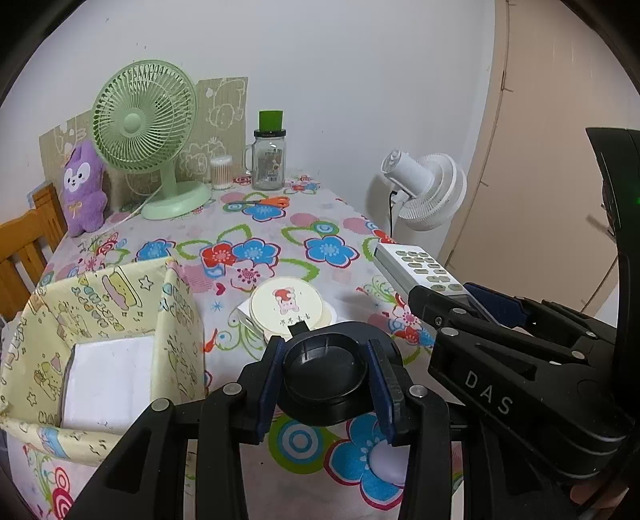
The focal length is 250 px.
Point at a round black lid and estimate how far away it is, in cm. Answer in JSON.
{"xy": [325, 370], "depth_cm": 11.2}
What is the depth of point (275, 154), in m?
0.479
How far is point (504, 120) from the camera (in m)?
0.697
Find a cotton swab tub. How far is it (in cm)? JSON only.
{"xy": [221, 172], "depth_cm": 50.3}
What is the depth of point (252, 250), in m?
0.352
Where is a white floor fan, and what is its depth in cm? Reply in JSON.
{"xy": [424, 188], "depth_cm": 68.8}
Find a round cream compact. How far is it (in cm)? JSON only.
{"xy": [286, 306], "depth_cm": 23.5}
